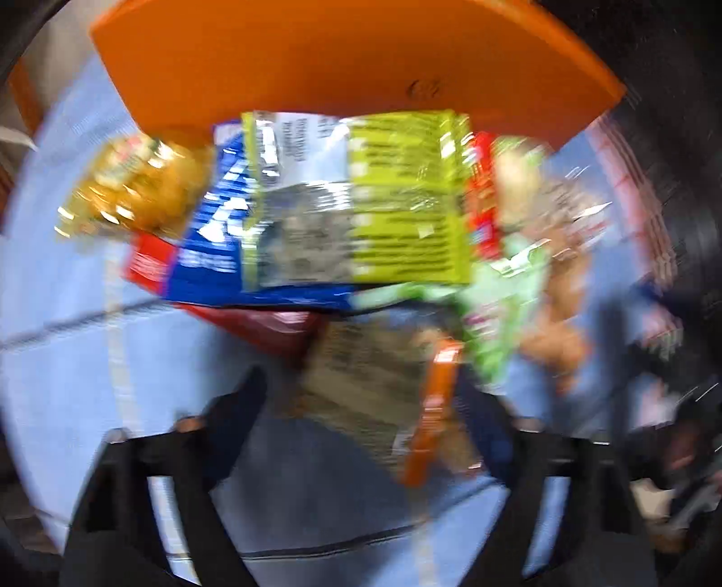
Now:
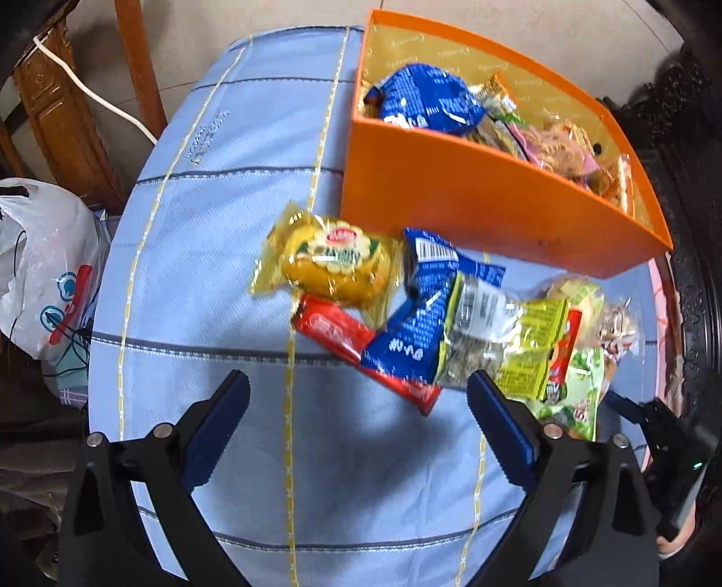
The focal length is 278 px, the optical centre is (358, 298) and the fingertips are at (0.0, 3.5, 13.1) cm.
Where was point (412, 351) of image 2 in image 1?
[213, 261]
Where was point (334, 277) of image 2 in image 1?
[122, 196]
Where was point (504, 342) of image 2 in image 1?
[340, 181]
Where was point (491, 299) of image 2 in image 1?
[296, 124]
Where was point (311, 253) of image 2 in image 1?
[98, 178]
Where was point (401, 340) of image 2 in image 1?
[193, 249]
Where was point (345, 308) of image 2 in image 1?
[162, 235]
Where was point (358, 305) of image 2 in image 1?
[168, 225]
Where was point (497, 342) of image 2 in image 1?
[324, 184]
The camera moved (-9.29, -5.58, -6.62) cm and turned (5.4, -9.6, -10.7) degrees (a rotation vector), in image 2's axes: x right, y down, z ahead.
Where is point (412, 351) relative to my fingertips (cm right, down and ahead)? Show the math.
Match in image 1: (213, 261)
Lens distortion: too large to triangulate
Depth ≈ 17.8 cm
Right of the camera ≈ 3.6 cm
Down from the camera ≈ 3.5 cm
From the fingertips = (right, down, depth) - fingertips = (3.6, 3.5, 17.8) - (0.0, 3.5, 13.1) = (3.6, 0.0, 4.7) cm
Between the fingers? no
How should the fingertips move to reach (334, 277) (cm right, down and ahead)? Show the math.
Match in image 1: (122, 196)
Lens distortion: too large to triangulate
Depth ≈ 17.2 cm
Right of the camera = (x - centre x) × depth / focal length = (334 - 358) × 17.2 / 278 = -1.5 cm
Down from the camera = (y - centre y) × depth / focal length = (277 - 298) × 17.2 / 278 = -1.3 cm
From the fingertips = (right, down, depth) - fingertips = (-1.5, -1.3, 17.2) - (0.0, 3.5, 13.1) = (-1.5, -4.8, 4.1) cm
Between the fingers? no
